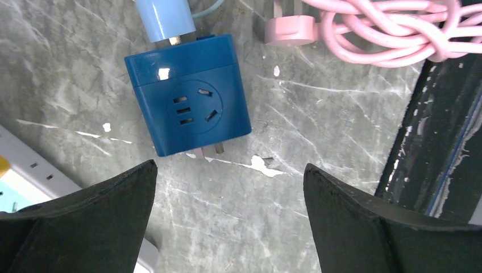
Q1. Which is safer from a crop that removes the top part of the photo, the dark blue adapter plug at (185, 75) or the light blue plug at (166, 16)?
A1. the dark blue adapter plug

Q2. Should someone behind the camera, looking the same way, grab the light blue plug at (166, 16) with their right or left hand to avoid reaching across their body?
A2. left

